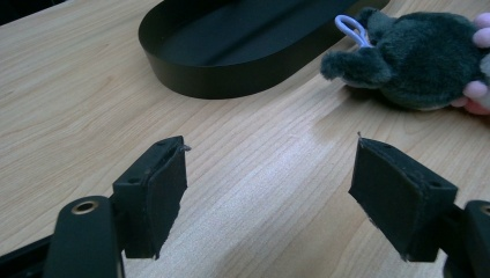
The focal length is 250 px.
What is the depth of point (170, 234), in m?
0.136
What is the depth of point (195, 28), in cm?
26.6
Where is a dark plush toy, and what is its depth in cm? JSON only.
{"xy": [418, 64], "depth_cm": 14.4}
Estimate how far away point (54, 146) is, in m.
0.186
